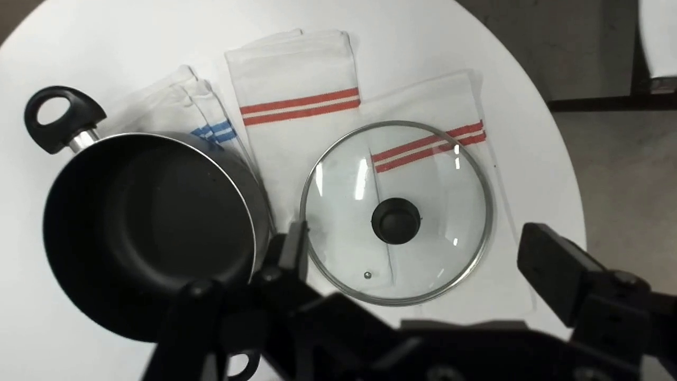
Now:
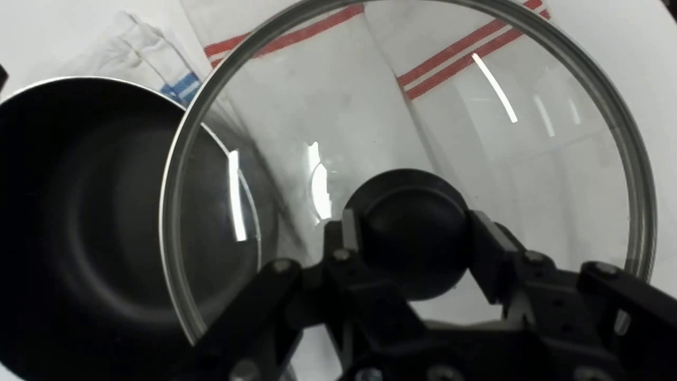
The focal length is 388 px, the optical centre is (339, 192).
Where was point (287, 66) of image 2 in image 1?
[296, 131]
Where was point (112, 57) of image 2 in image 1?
[171, 97]
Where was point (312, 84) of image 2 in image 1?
[311, 148]
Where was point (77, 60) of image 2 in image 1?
[145, 93]
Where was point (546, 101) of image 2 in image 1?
[468, 193]
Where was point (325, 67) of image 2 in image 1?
[323, 138]
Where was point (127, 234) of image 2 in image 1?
[161, 223]
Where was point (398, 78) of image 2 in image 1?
[371, 156]
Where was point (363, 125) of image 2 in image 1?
[341, 183]
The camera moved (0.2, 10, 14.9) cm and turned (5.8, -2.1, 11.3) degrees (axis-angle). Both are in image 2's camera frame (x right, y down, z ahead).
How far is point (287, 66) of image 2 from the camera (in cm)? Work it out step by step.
In image 1: (296, 131)
Lens distortion: small
Corrected for the turn = (296, 131) rotated by (-5.8, 2.1, -11.3) degrees = (303, 179)
Shift in y = 179 - 66 = 113 px
Pixels from centre = 179 - 192 = -13 px
Depth = (focal length · move down - pixels from centre · move ahead) / shift = (388 · 10 - (-13) · 14.9) / 113 = (3880 - (-193.7)) / 113 = 4073.7 / 113 = 36.1 cm
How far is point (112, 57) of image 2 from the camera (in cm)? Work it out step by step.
In image 1: (171, 97)
Lens distortion: small
Corrected for the turn = (171, 97) rotated by (-5.8, 2.1, -11.3) degrees = (179, 171)
Shift in y = 171 - 57 = 114 px
Pixels from centre = 171 - 192 = -21 px
Depth = (focal length · move down - pixels from centre · move ahead) / shift = (388 · 10 - (-21) · 14.9) / 114 = (3880 - (-312.9)) / 114 = 4192.9 / 114 = 36.8 cm
